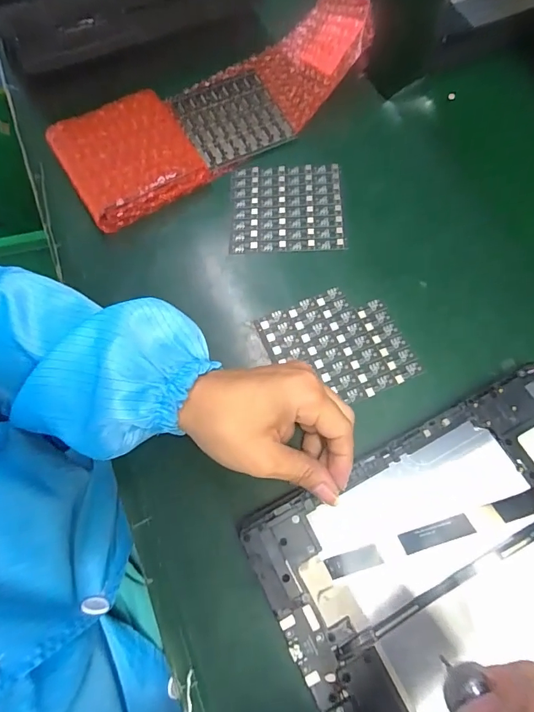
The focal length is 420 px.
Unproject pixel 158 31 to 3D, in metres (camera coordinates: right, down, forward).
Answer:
(-0.102, -0.310, 0.411)

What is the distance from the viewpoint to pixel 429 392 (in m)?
0.307

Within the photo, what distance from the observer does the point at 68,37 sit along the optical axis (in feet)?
1.260

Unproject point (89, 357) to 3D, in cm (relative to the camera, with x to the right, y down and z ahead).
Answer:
(-10.5, 0.2, 25.6)

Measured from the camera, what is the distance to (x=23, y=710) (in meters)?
0.229

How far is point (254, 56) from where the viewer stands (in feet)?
1.476

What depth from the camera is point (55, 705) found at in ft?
0.809

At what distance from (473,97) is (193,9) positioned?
28.6cm

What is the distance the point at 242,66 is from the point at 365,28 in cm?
13.0

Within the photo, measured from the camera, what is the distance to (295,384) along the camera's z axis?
0.802ft

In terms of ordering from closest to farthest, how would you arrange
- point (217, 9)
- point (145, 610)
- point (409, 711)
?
point (409, 711)
point (145, 610)
point (217, 9)

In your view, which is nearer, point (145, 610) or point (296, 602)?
point (296, 602)

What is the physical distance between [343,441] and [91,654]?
0.225m

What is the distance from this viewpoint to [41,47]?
1.258 ft

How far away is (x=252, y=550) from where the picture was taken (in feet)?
0.882

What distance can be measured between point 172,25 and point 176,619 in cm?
50.8

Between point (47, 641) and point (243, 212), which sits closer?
point (47, 641)

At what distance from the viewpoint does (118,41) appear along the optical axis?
40.4 centimetres

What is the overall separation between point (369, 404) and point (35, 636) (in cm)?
25.8

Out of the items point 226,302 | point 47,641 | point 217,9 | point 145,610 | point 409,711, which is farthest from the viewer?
point 226,302

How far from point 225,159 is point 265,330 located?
186 millimetres

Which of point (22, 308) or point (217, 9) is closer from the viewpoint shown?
point (22, 308)

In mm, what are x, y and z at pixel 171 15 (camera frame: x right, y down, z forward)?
(-88, -321, 405)
